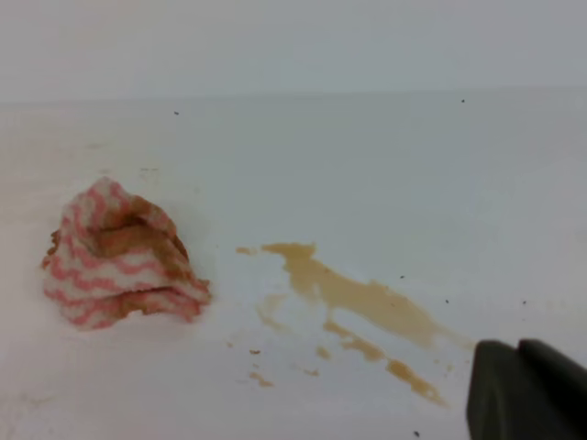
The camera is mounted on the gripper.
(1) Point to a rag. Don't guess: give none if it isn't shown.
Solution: (x=114, y=257)
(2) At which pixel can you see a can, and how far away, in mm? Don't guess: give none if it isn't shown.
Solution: none
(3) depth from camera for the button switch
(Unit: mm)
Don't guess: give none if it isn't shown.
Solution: none
